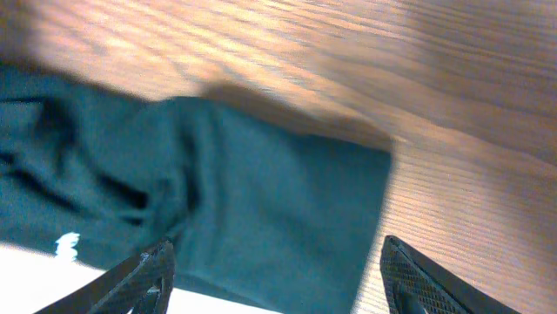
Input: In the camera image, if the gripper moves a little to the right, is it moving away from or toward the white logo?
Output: Away from
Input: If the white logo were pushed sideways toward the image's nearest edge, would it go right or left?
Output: Left
